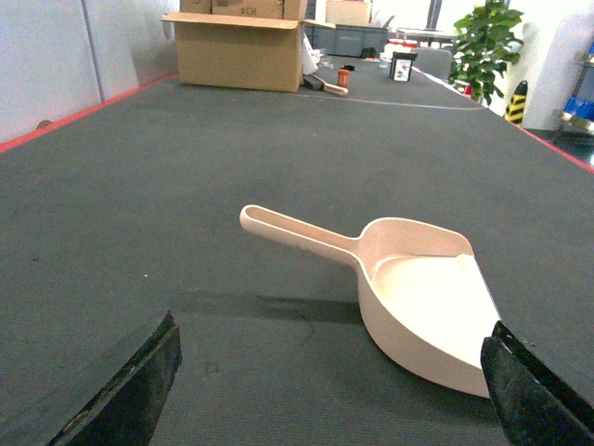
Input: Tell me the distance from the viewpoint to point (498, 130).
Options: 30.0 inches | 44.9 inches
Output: 44.9 inches
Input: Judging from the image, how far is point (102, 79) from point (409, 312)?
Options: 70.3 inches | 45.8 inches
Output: 45.8 inches
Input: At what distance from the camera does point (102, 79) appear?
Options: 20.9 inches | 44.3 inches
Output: 44.3 inches
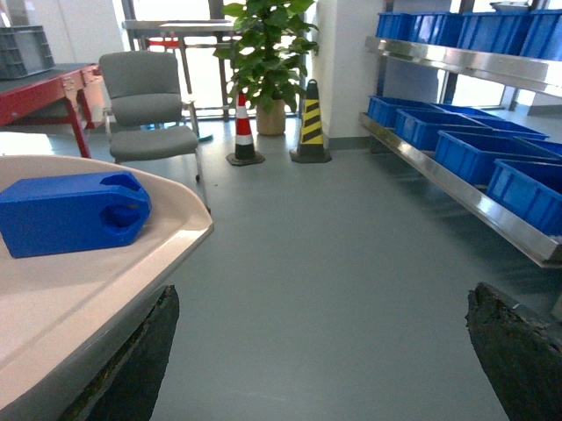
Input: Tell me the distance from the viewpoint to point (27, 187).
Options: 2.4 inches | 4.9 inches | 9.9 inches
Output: 9.9 inches
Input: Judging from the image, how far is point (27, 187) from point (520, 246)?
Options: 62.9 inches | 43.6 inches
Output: 62.9 inches
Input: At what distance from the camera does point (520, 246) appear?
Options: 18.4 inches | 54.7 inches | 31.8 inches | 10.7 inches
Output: 54.7 inches
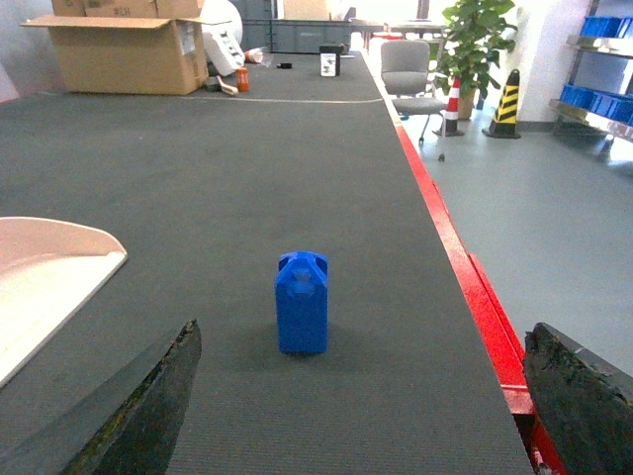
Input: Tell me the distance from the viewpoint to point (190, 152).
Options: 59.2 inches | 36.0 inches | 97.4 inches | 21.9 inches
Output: 36.0 inches
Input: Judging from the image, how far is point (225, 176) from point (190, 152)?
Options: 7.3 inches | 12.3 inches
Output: 7.3 inches
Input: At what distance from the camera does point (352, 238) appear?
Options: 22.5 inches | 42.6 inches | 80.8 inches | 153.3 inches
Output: 22.5 inches
